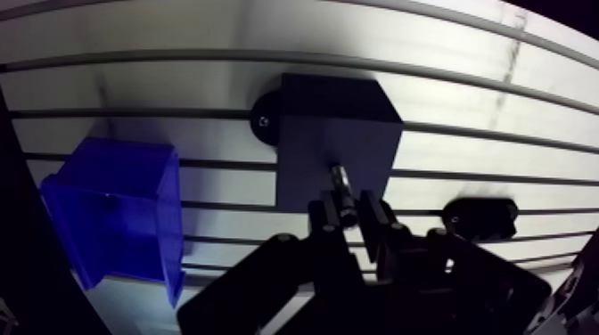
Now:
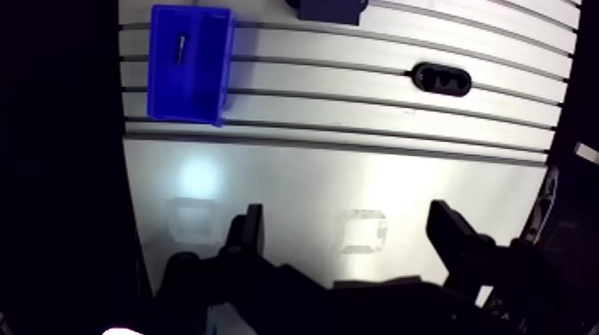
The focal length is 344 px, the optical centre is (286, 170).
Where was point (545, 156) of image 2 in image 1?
[573, 257]
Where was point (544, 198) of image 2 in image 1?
[561, 294]
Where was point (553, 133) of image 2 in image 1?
[589, 236]
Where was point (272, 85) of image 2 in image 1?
[244, 234]
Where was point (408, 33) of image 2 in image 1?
[450, 165]
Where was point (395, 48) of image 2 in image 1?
[426, 186]
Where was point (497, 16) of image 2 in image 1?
[575, 128]
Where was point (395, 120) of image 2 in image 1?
hidden
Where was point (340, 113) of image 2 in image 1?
hidden
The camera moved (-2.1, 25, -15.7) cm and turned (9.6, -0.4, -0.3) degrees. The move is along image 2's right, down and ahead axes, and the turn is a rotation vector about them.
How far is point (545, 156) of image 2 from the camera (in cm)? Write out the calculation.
Same point in image 1: (573, 257)
Lens distortion: too large to triangulate
Depth by eye ≈ 54.4 cm
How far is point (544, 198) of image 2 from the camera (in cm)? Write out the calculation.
Same point in image 1: (561, 294)
Lens distortion: too large to triangulate
Depth by eye ≈ 56.6 cm
